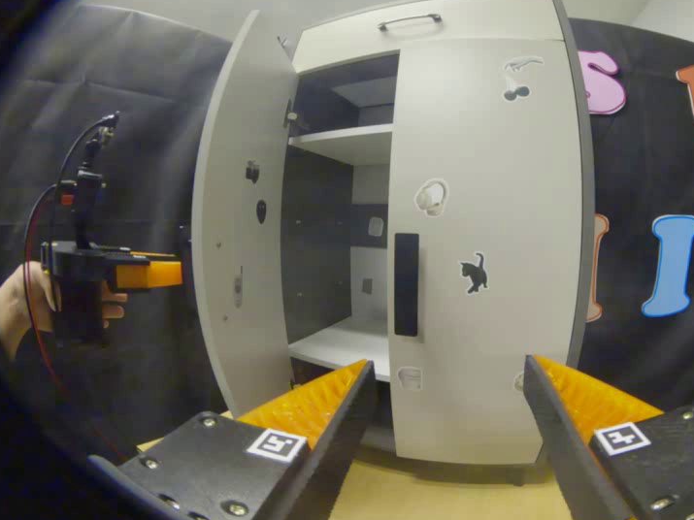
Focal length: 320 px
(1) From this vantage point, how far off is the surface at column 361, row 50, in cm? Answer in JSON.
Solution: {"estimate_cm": 48.3}
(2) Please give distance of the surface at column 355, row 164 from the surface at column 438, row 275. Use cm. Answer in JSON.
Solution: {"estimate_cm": 55.3}
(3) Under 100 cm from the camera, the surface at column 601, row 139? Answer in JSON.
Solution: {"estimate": true}
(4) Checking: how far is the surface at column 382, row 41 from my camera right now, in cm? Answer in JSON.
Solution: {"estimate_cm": 45.7}
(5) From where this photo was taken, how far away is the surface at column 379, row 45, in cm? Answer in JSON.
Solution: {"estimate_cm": 46.2}
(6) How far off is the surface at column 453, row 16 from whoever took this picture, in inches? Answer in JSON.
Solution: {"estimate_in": 14.8}
